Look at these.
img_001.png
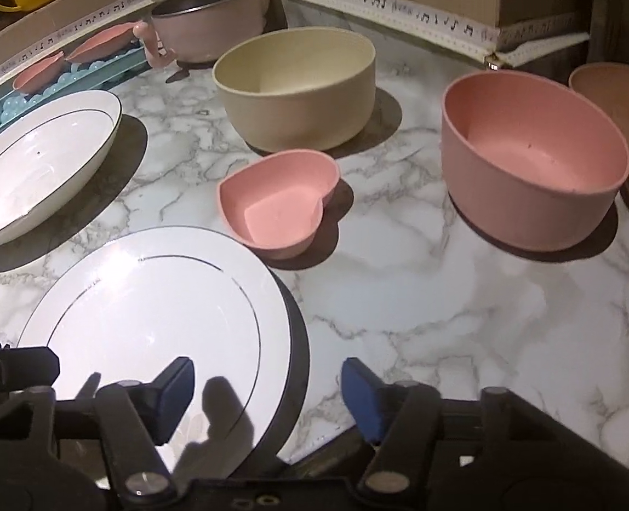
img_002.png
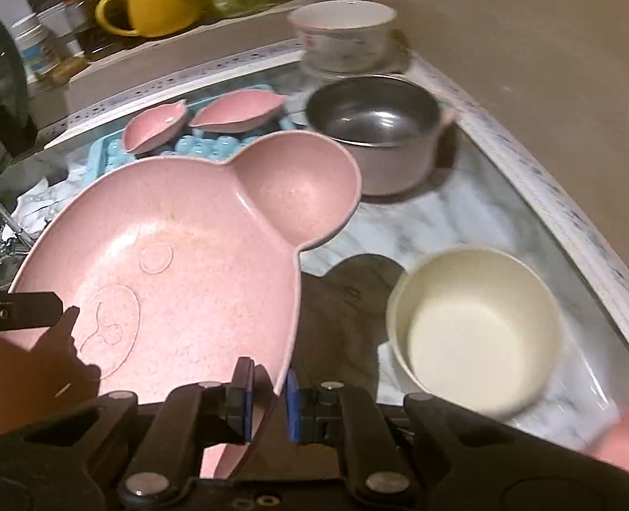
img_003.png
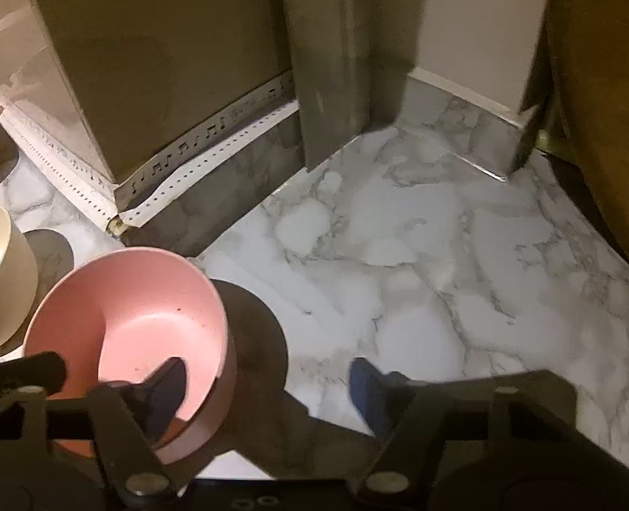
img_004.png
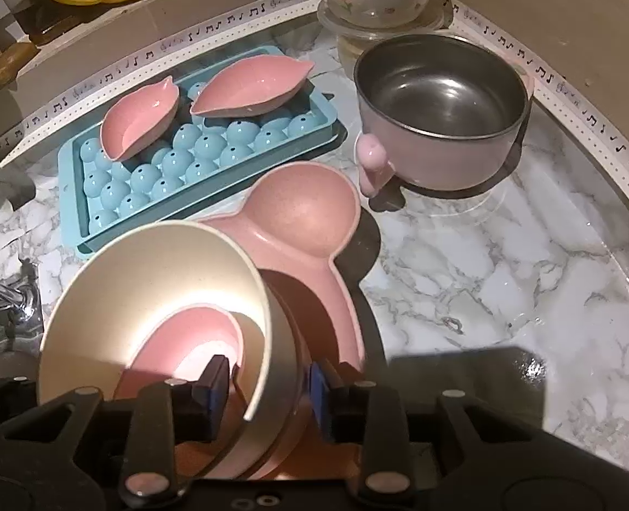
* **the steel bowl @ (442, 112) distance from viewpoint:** 30 cm
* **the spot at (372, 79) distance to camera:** 28 cm
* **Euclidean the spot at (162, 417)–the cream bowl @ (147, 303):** 10 cm
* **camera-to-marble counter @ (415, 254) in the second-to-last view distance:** 27 cm
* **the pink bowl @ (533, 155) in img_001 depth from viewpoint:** 24 cm
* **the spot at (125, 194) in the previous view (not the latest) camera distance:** 21 cm
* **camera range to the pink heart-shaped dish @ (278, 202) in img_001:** 24 cm
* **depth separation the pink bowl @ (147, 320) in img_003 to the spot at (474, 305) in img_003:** 3 cm
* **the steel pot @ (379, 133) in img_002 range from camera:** 39 cm
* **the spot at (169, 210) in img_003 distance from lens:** 23 cm
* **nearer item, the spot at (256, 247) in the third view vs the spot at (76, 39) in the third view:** The spot at (76, 39) in the third view
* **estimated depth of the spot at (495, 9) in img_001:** 22 cm
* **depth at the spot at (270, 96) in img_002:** 42 cm
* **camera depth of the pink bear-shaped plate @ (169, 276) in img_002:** 19 cm
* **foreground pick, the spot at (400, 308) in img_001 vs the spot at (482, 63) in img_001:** The spot at (400, 308) in img_001
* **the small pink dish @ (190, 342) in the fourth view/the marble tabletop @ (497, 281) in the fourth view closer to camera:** The small pink dish
